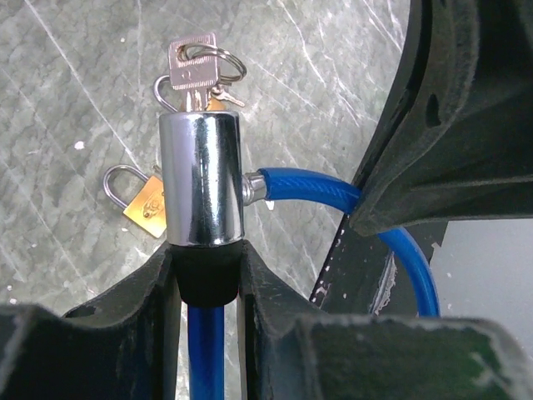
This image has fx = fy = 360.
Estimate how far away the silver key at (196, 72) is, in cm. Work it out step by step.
Physical size ≈ 1.6 cm
Opposite edges: (170, 75), (218, 70)
Apparent size = √((218 - 170)² + (75 - 70)²) = 48 px
Depth = focal length × physical size / apparent size = 360 × 1.6 / 48 = 12.0 cm
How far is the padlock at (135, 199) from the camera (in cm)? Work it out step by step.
Physical size ≈ 3.5 cm
Opposite edges: (125, 214), (154, 175)
Apparent size = √((154 - 125)² + (214 - 175)²) = 49 px
Depth = focal length × physical size / apparent size = 360 × 3.5 / 49 = 25.7 cm
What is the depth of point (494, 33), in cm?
7.5
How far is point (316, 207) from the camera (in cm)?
33.6
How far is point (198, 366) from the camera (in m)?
0.120
